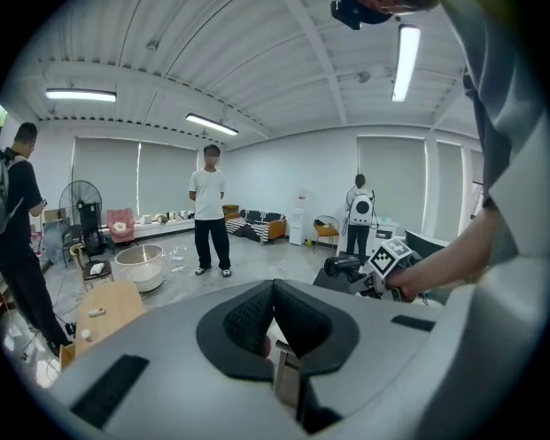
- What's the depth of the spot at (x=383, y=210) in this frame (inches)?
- 91.5 in
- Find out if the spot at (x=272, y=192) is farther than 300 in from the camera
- no
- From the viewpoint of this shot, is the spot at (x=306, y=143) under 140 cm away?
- no
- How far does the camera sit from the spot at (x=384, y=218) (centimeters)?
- 225.1 cm
